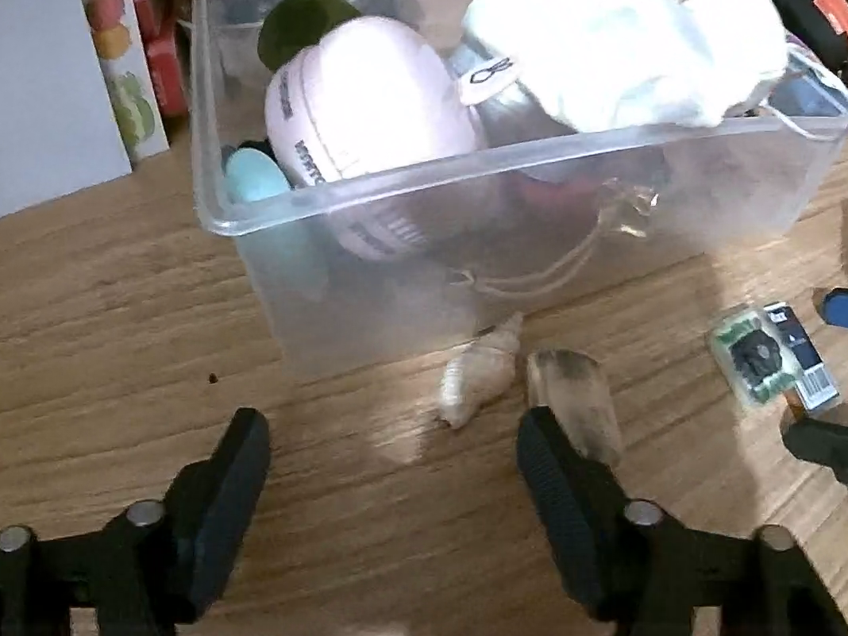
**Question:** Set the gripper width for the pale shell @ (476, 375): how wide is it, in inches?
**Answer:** 0.7in

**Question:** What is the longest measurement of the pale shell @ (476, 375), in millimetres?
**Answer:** 31mm

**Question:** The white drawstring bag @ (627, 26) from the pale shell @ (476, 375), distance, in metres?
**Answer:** 0.107m

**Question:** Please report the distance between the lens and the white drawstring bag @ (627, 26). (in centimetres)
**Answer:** 10.7cm

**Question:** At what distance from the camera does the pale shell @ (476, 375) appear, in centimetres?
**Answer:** 13.6cm

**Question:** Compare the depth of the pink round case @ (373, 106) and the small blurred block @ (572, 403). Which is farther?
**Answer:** The small blurred block

